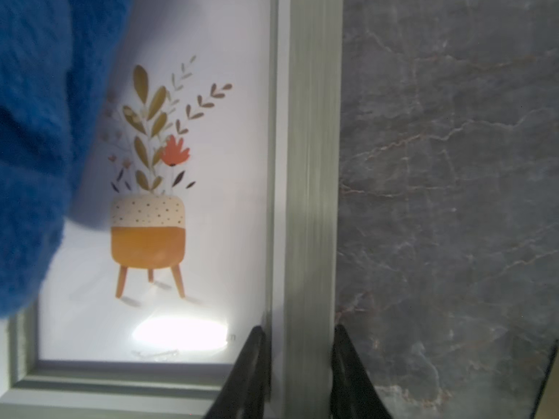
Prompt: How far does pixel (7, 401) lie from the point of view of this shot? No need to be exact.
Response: 0.10 meters.

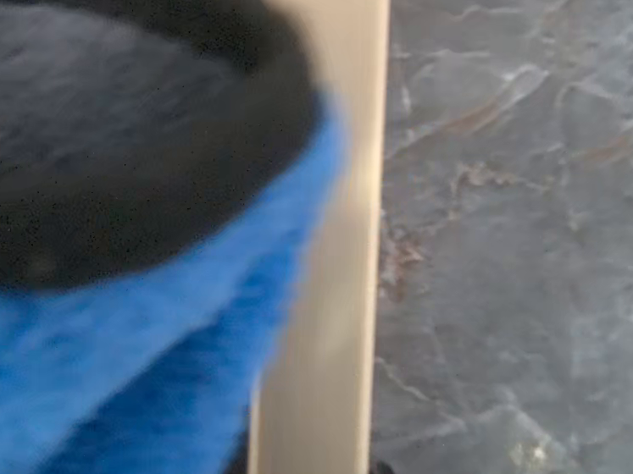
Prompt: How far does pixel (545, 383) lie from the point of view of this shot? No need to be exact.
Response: 0.10 meters.

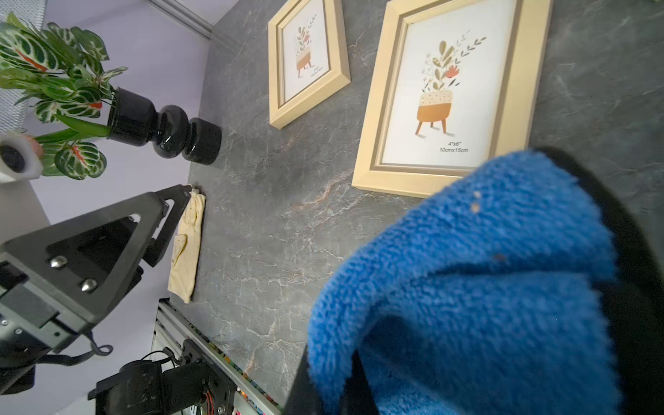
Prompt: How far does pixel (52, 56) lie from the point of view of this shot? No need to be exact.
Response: 0.35 meters.

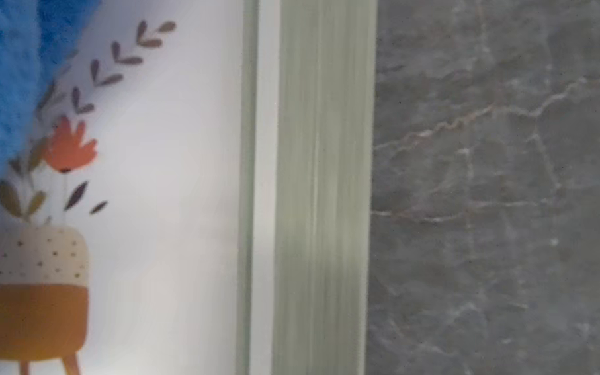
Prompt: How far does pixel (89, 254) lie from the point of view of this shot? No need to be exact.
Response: 0.10 meters.

